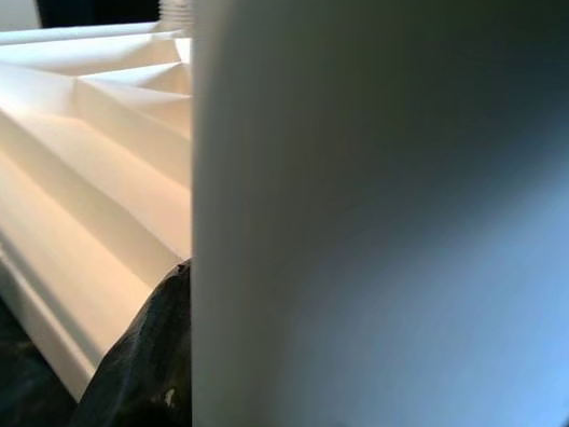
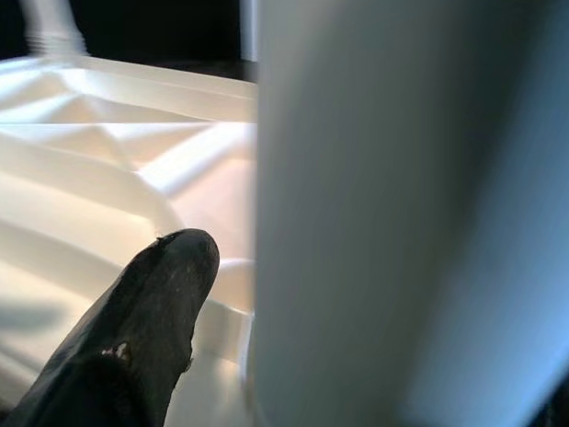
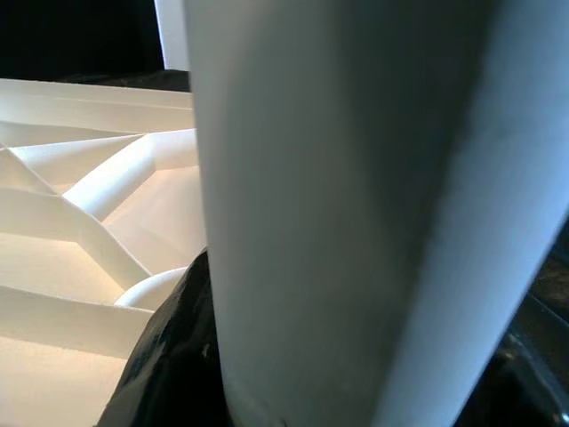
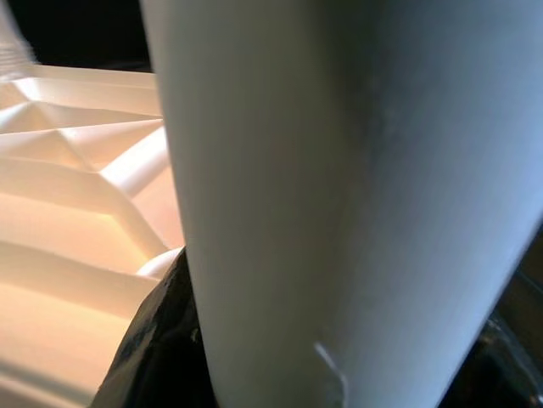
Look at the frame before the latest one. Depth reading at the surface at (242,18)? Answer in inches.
1.5
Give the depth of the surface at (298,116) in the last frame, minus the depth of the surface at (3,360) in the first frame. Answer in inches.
-4.0
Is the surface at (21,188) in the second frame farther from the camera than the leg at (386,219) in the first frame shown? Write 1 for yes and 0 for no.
1
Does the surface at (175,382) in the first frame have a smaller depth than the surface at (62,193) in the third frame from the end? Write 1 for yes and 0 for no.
1
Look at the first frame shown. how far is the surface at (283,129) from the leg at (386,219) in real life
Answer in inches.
0.6
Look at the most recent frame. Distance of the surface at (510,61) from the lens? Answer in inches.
1.6
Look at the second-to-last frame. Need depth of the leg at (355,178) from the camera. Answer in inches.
1.7
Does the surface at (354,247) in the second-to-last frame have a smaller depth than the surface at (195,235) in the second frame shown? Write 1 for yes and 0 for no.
1
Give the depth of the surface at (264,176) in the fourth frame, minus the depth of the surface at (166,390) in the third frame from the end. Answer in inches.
-0.9
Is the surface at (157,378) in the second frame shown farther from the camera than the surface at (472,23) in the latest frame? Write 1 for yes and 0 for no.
1
